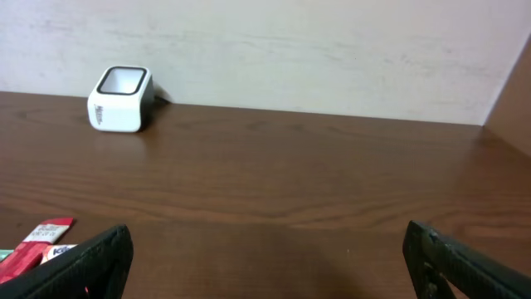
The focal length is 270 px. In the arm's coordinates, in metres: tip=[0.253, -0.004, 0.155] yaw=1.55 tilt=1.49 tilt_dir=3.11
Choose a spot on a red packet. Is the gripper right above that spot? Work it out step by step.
Red packet: pixel (22, 260)
Going straight down, the gripper lands: below the image
Gap right in the image: about -0.214 m
Gap up in the image: about 0.099 m
Image right, in the arm's axes = (cos(yaw), sin(yaw)) = (cos(1.55), sin(1.55)) = (0.021, 1.000)
Image up, in the arm's axes = (-sin(yaw), cos(yaw)) = (-1.000, 0.021)
Move = gap right * image right + gap up * image up = -0.214 * (0.021, 1.000) + 0.099 * (-1.000, 0.021) = (-0.103, -0.212) m
New position = tip + move = (0.253, -0.004) + (-0.103, -0.212) = (0.150, -0.216) m
Length of the move = sqrt((-0.103)^2 + (-0.212)^2) = 0.236 m
Lined up (within 0.02 m)? 0.236 >= 0.02, so no
